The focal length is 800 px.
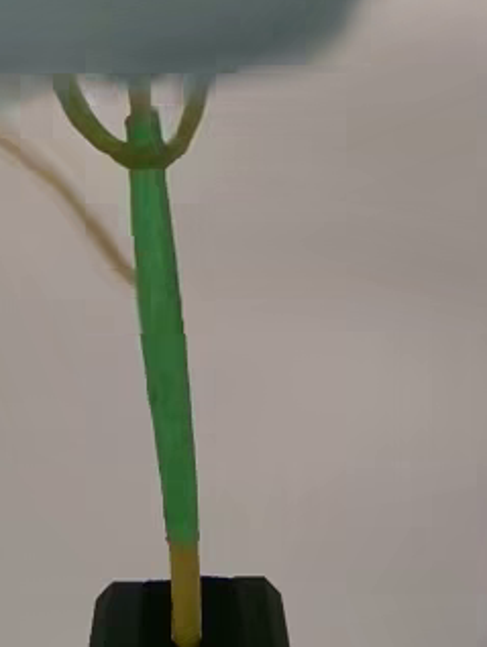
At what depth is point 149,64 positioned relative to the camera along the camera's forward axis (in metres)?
0.308

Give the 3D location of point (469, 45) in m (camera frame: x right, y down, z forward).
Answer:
(0.090, -0.111, 0.314)

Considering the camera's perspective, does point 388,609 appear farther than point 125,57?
Yes

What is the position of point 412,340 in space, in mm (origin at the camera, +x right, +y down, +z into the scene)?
(73, 6, 361)

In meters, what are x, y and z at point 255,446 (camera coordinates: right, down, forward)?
(0.005, 0.055, 0.380)

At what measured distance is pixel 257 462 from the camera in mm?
383

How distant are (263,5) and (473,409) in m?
0.199

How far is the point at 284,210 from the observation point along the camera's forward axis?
33.8 cm

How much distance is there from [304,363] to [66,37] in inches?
6.83

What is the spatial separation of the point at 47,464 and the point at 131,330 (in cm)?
8.0

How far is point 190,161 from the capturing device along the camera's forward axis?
330 mm

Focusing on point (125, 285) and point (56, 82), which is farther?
point (125, 285)

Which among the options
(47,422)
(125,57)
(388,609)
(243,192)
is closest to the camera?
(125,57)

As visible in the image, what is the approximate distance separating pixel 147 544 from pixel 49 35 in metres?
0.242

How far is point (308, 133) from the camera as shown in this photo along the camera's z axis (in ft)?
1.070

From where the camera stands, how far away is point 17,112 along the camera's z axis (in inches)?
12.65

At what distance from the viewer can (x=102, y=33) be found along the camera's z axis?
0.987 ft

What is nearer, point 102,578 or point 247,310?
point 247,310

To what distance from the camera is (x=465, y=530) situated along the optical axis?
0.396 metres

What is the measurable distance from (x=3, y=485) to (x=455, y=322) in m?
0.222

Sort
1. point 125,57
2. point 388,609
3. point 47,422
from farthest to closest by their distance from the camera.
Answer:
point 388,609 > point 47,422 > point 125,57

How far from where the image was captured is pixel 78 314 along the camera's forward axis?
35.5 cm

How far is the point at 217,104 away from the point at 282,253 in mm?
69
